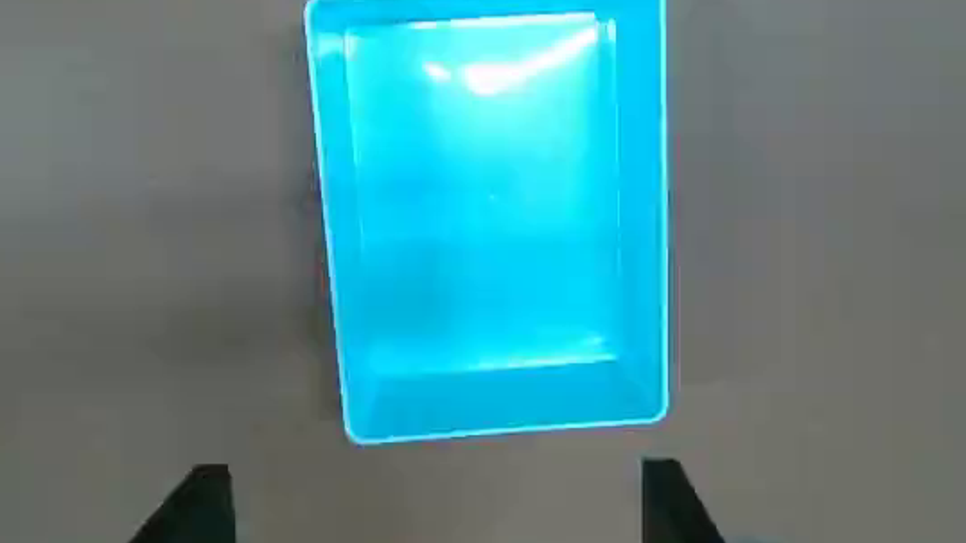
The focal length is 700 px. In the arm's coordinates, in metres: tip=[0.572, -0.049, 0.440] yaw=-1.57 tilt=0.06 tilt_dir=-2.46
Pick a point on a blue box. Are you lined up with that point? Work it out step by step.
Blue box: at (489, 211)
Spot straight below the gripper: (454, 205)
Error right in the image ≈ 0.029 m
Error up in the image ≈ -0.005 m
Image right, in the arm's axes = (cos(yaw), sin(yaw)) = (cos(-1.57), sin(-1.57)) = (0.001, -1.000)
Image up, in the arm's axes = (-sin(yaw), cos(yaw)) = (1.000, 0.001)
Move = error right * image right + error up * image up = 0.029 * (0.001, -1.000) + (-0.005) * (1.000, 0.001) = (-0.005, -0.029) m
New position = tip + move = (0.572, -0.049) + (-0.005, -0.029) = (0.567, -0.078) m
Distance to move = sqrt((-0.005)^2 + (-0.029)^2) = 0.029 m
Lined up (within 0.02 m)? 0.029 >= 0.02, so no
